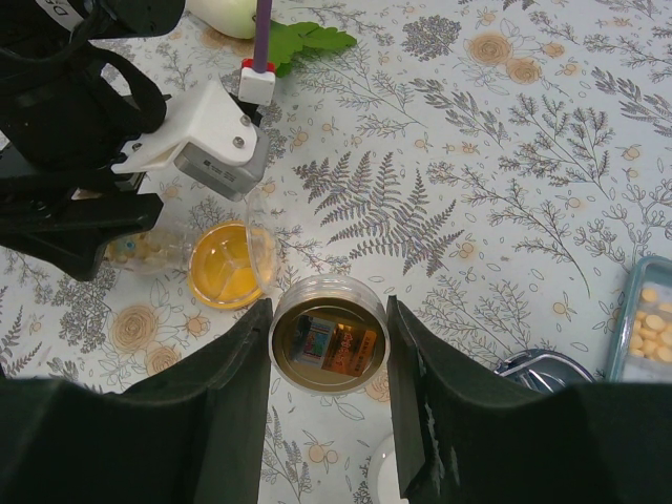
**How distant is the round lid at <330, 347> from the blue pill tray at <644, 326>? (Unit: inches)**
roughly 9.8 inches

**Report the depth value at the bottle at <147, 252>. (Unit: inches)**
roughly 12.3 inches

**Based on this photo, what's the distance between the dish at <223, 269> and the bottle at <147, 252>? (Unit: inches)**
roughly 2.3 inches

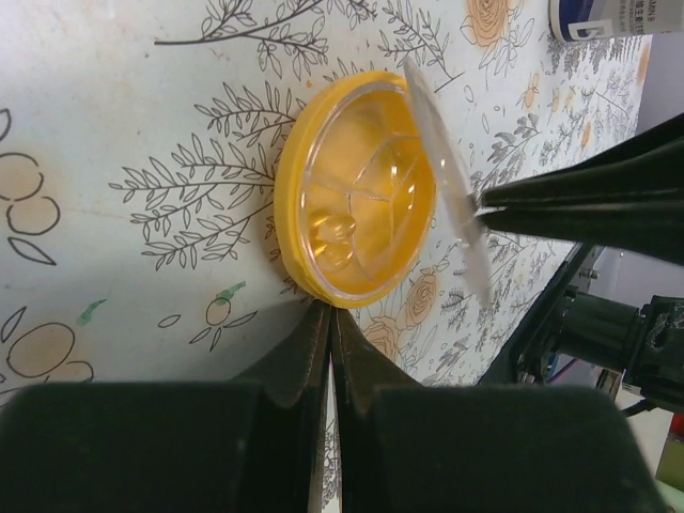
**How distant is the surface at <302, 103> from the white bottle at <604, 17>? (Unit: inches)**
roughly 7.8 inches

**Report the depth value at the white bottle at <604, 17>. (Unit: inches)**
roughly 8.6 inches

**Based on this photo, what's the distance between the surface at <514, 347> and the surface at <97, 138>? (Unit: inches)**
roughly 12.9 inches

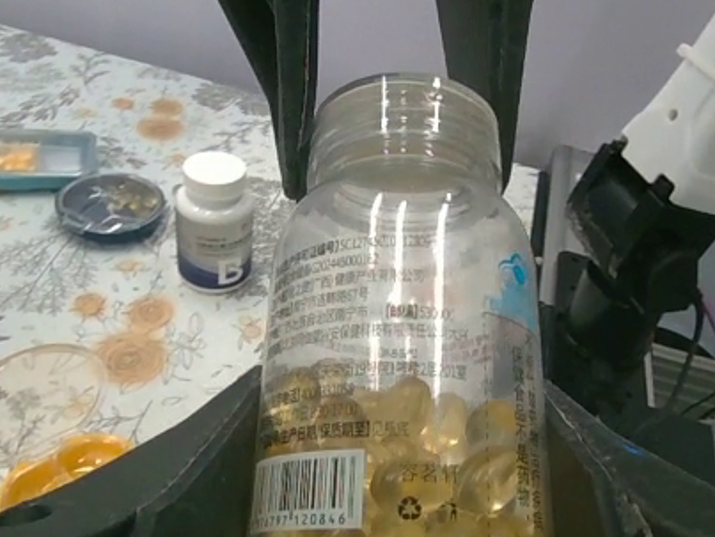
**How distant is the surface at <405, 241> from the bottle at <398, 319>? (Unit: inches)**
roughly 0.5 inches

**Report the depth value at the bottle at <398, 319>. (Unit: inches)**
roughly 4.1 inches

**Based on this photo, what's the distance between the surface at <405, 204> and the surface at <481, 169>? (Unit: inches)**
roughly 0.6 inches

